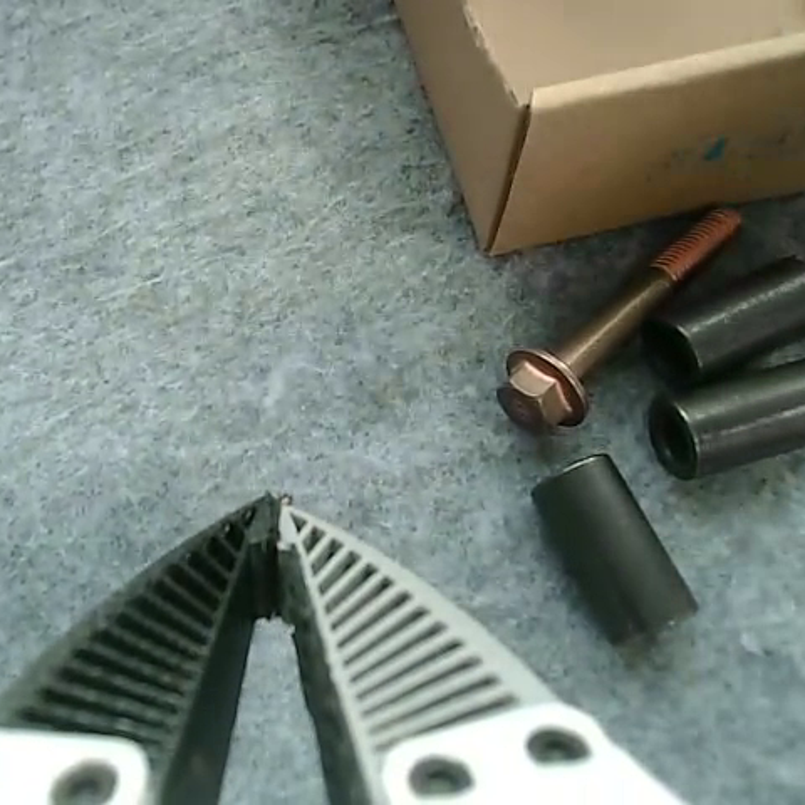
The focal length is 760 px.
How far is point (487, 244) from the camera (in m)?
0.179
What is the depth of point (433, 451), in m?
0.169
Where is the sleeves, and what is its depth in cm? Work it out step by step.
Pixel: (611, 544)
Edge pixels: (571, 575), (651, 526)
Apparent size = sqrt((651 - 571)^2 + (575 - 526)^2) = 94 px
Physical size ≈ 1.8 cm
Depth = focal length * physical size / apparent size = 760 * 1.8 / 94 = 14.6 cm
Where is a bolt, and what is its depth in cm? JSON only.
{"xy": [607, 327], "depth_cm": 16.5}
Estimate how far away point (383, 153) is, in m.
0.198
